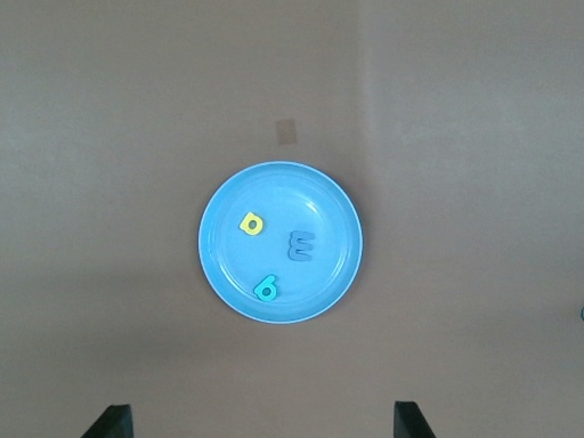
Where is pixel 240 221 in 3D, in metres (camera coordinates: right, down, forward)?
(-0.064, 0.004, 0.549)

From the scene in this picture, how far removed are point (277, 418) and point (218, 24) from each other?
503 mm

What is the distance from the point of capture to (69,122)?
55.1 cm

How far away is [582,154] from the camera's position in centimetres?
55.0

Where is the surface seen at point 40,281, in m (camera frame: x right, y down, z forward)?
(-0.323, 0.080, 0.562)

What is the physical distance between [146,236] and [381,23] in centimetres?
38.9

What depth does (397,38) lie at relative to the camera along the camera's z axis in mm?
544

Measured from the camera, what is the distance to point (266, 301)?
1.812 feet

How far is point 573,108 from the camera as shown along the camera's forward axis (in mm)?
547

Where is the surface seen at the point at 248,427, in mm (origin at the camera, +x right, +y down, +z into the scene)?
(-58, 277, 571)

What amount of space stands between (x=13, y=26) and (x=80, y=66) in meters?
0.092

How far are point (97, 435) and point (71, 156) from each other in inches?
19.73

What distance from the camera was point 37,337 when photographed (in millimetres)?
566

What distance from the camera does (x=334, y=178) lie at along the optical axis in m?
0.553

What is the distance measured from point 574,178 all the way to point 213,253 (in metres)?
0.460

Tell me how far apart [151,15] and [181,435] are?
1.752 ft

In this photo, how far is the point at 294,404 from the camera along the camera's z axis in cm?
56.9

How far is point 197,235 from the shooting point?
55.8 cm
